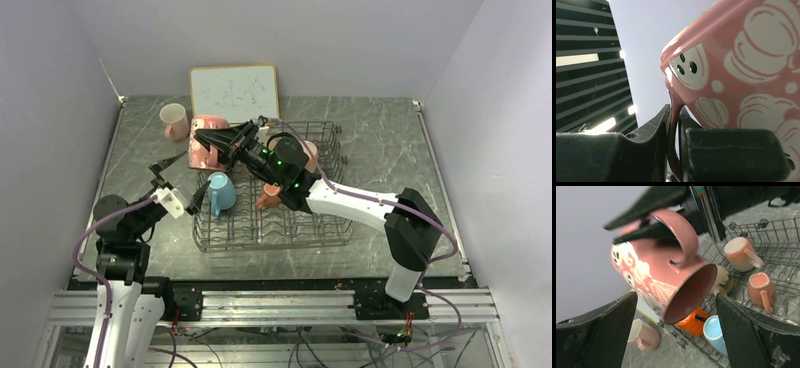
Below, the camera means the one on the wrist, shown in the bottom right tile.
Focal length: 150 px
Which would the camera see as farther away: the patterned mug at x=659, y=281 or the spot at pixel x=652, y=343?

the spot at pixel x=652, y=343

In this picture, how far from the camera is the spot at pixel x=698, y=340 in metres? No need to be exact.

0.46 meters

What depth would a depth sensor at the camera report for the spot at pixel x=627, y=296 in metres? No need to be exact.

0.12 meters

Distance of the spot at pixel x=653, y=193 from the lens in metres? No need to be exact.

0.12 meters

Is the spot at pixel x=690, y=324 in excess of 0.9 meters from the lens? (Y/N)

N

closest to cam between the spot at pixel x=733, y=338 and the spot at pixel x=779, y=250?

the spot at pixel x=733, y=338

